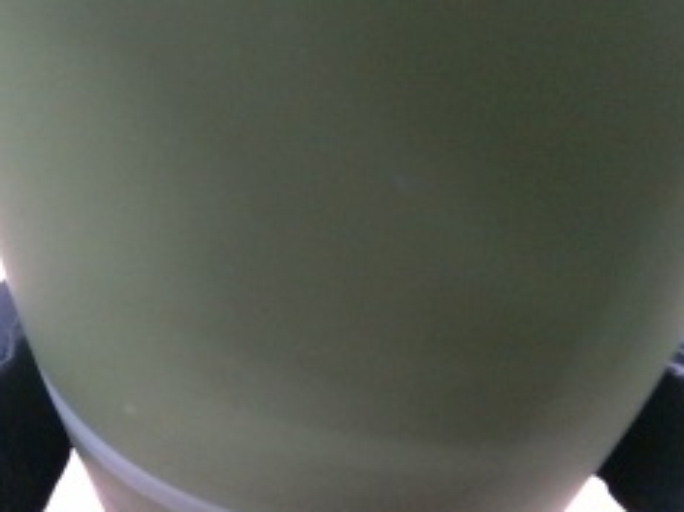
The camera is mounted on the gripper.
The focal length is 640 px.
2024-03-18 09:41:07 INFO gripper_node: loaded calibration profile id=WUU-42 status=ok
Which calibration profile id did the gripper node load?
WUU-42
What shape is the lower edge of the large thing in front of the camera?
curved, rounded
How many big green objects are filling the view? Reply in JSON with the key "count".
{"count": 1}
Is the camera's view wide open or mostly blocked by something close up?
mostly blocked
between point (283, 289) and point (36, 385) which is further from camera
point (36, 385)
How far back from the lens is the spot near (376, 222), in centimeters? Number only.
4.2
